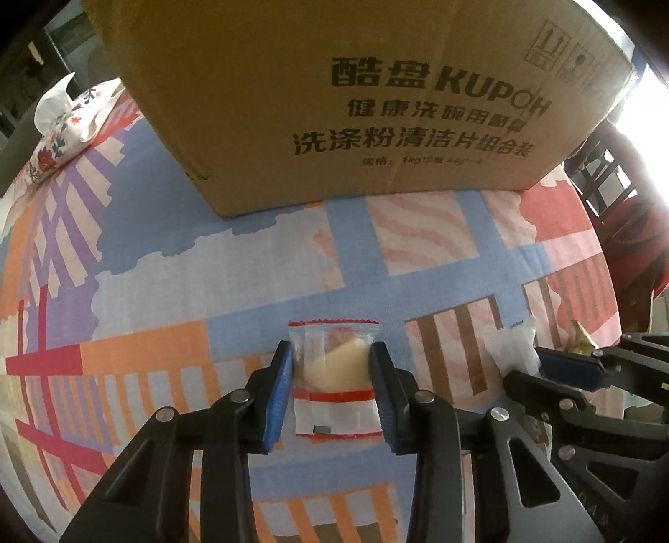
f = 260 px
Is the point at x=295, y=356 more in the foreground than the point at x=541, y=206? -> yes
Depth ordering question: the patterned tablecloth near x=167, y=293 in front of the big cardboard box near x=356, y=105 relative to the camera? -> no
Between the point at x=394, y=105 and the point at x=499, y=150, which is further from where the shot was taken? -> the point at x=499, y=150
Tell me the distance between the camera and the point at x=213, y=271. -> 5 inches
